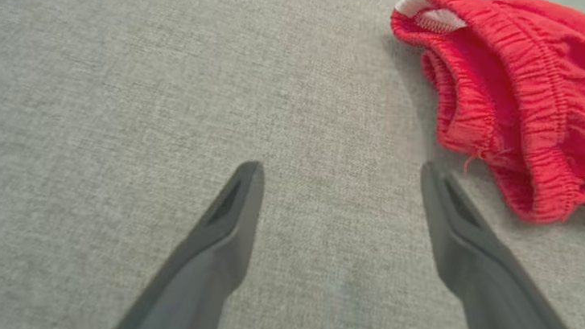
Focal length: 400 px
- distance camera to point x=520, y=81: 6in
- less depth (point x=251, y=208 vs point x=498, y=114): point x=251, y=208
- point x=291, y=315 depth (from camera): 5in
- distance from camera to point x=386, y=250: 6in
